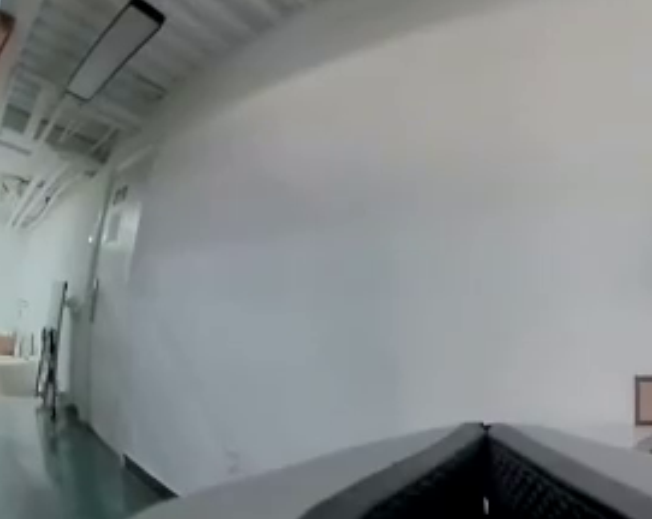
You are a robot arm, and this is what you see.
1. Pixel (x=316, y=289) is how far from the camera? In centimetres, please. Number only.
136.3
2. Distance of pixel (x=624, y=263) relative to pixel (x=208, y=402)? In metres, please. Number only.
1.778
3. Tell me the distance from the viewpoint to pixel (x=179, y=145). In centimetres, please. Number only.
257.7
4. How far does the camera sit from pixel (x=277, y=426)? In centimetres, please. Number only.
139.4
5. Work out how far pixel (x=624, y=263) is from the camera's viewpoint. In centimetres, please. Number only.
66.5
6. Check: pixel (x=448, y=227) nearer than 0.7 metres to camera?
No.
